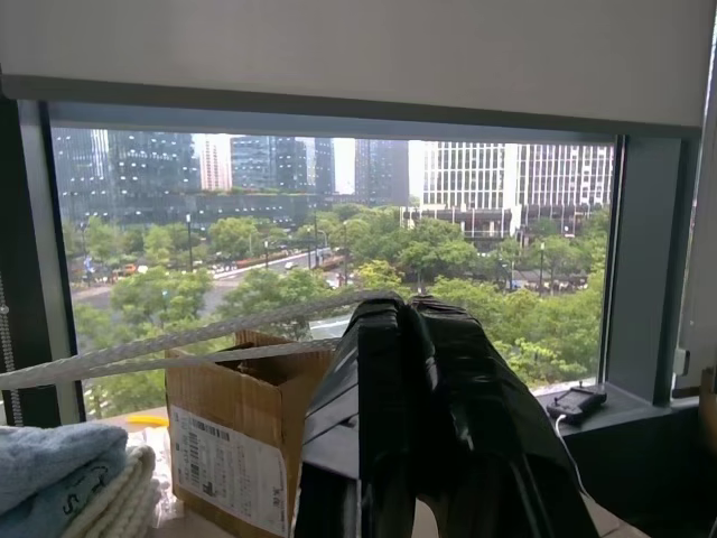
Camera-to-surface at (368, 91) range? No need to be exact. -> I'd say 20 in.
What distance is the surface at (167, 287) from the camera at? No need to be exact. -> It's 25 in away.
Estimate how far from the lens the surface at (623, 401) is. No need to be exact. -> Roughly 33 in from the viewpoint.
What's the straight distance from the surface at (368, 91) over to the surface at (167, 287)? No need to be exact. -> Straight line: 15 in.
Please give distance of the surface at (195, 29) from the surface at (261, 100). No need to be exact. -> My estimate is 4 in.
